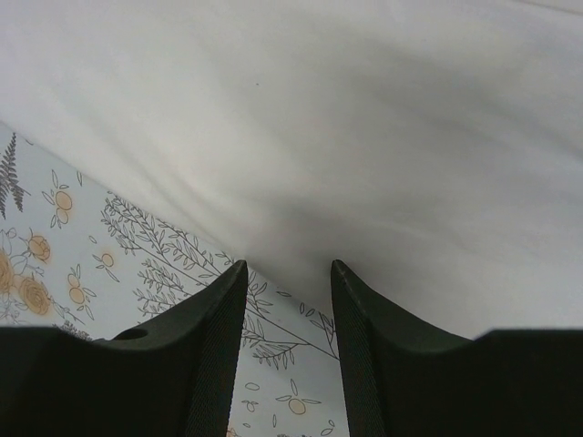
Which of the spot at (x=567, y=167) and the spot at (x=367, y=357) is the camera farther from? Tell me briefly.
The spot at (x=567, y=167), it's more distant.
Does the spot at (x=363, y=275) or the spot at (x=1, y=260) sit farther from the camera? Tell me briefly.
The spot at (x=1, y=260), I'd say.
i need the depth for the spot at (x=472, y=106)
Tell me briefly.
Its depth is about 12 cm.
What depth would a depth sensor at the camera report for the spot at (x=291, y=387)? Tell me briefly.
About 18 cm.
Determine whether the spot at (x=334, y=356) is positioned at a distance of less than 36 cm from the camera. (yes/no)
Yes
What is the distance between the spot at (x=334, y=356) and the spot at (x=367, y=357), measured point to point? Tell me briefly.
About 10 cm.
